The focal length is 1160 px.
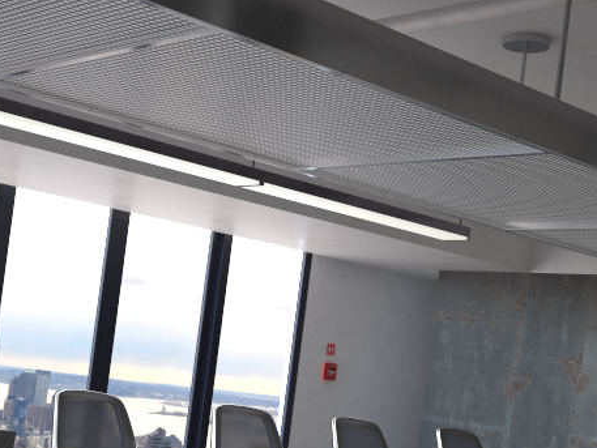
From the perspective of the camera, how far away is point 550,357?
10318mm

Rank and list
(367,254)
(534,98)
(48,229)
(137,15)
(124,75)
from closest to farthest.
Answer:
(137,15) → (124,75) → (534,98) → (48,229) → (367,254)

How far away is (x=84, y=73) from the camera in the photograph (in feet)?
13.2

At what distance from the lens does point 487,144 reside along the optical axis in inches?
176

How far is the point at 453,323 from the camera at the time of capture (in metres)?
11.1

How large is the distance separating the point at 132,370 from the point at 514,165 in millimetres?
5797

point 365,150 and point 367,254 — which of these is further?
point 367,254

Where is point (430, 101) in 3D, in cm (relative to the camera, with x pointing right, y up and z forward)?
(42, 40, 390)

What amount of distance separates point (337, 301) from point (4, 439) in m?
7.64

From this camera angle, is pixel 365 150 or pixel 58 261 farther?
pixel 58 261

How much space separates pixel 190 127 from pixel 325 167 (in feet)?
2.42

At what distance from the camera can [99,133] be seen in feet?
19.9

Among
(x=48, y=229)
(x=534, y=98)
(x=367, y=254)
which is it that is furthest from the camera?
(x=367, y=254)

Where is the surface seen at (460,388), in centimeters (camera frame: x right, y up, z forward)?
(149, -153, 1091)

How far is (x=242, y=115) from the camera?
174 inches

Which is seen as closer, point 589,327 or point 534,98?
point 534,98

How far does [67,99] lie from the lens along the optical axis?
176 inches

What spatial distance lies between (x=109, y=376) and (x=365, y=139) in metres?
5.67

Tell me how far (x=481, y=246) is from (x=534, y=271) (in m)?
0.74

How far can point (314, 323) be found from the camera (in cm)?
1137

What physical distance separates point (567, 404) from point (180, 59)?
7234 mm

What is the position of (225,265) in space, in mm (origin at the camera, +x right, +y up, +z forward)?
(-667, -380, 10581)

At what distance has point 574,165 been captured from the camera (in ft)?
15.4
